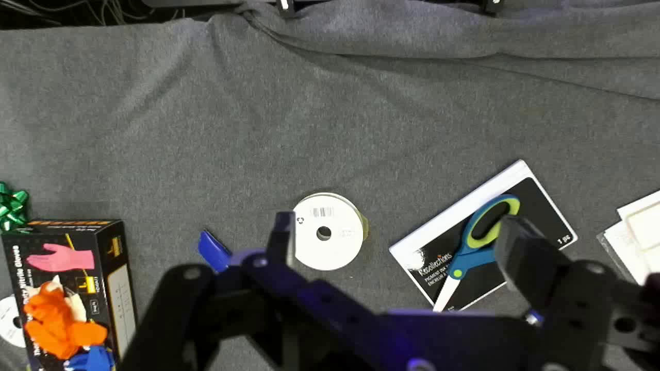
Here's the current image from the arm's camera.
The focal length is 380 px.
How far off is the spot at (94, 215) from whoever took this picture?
0.528 meters.
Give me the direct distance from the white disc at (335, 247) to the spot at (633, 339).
0.383 meters.
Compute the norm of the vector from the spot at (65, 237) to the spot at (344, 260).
0.352 meters.
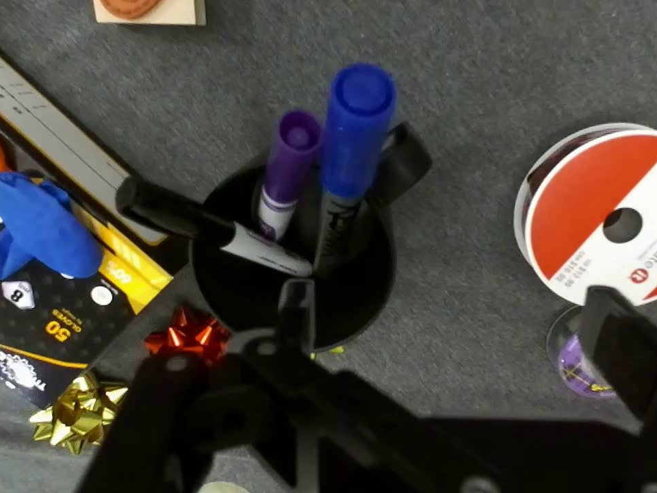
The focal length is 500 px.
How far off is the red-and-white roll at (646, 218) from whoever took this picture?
0.251 meters.
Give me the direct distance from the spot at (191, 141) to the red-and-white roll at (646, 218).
0.252 meters.
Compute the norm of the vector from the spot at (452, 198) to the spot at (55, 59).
0.234 meters.
